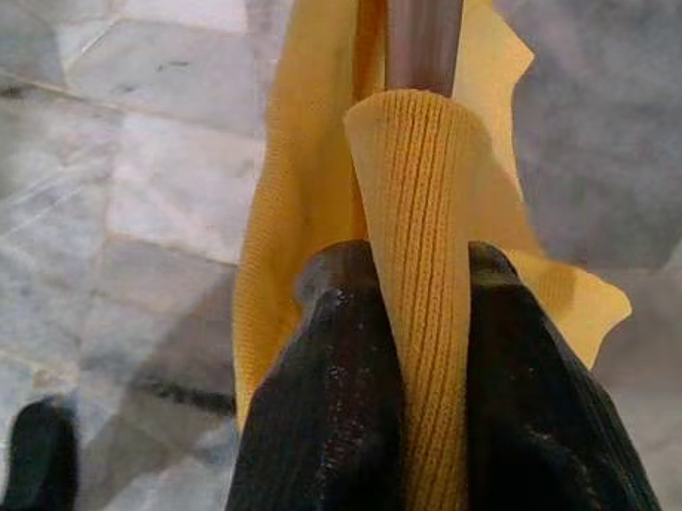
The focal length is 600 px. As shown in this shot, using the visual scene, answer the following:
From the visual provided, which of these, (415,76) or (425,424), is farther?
(415,76)

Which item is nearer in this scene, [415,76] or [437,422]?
[437,422]

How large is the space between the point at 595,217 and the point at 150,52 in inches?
22.55

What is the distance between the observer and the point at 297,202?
10.5cm

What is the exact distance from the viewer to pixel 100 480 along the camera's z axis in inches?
25.36

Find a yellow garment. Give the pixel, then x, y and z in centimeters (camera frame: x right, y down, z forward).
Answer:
[431,161], at (1.1, -1.1, 7.2)

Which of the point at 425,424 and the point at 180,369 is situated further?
the point at 180,369

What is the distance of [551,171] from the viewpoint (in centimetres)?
70.6

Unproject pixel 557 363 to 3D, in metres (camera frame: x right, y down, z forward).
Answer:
(0.022, 0.011, 0.061)

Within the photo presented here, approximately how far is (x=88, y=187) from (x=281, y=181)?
66.6 centimetres

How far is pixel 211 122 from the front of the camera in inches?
28.16

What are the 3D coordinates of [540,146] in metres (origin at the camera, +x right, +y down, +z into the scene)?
(0.239, -0.131, 0.711)

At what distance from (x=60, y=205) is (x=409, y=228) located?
718mm

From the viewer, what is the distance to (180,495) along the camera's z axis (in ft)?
2.108

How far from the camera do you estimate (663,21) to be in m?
0.737

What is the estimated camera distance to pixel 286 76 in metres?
0.116

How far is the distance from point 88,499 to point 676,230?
727 millimetres

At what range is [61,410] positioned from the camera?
65.8 cm
